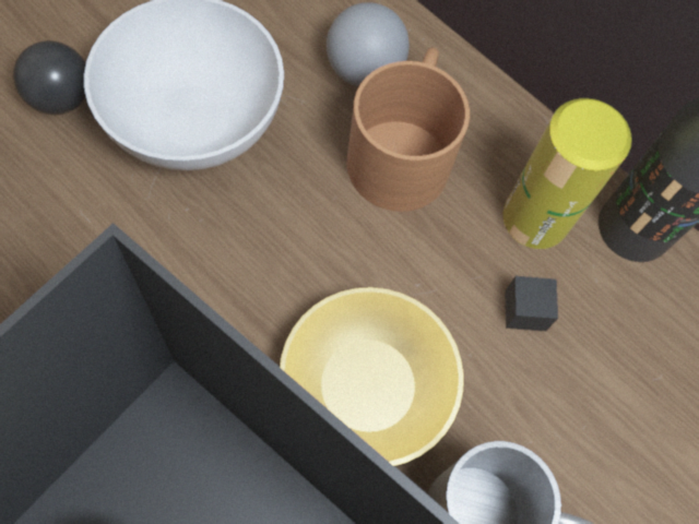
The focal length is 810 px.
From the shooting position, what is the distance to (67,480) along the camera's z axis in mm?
542

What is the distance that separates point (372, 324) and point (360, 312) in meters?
0.013

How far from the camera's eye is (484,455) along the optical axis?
513 mm

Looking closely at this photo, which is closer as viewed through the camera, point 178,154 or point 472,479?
point 472,479

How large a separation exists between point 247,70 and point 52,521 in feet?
1.194

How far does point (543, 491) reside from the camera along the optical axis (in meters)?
0.494

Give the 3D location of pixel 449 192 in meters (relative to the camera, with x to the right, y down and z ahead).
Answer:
(0.080, -0.055, 0.648)

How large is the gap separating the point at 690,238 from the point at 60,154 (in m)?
0.502

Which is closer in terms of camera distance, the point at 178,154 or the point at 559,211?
the point at 559,211

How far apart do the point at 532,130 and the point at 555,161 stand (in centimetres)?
15.7

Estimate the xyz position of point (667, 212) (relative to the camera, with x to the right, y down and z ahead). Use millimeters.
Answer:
(219, -34, 561)

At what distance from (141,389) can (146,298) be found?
133 mm

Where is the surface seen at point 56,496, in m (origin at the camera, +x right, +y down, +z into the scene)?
(-0.194, 0.155, 0.538)

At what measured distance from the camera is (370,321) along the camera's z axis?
58.9 centimetres

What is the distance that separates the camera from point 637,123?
84.6cm

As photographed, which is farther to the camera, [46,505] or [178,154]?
[178,154]

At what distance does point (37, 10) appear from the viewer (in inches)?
27.12

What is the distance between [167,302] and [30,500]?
0.209 metres

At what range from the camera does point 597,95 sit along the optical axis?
2.826ft

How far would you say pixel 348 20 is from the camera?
0.630 m

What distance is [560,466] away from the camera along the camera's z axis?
57.1cm
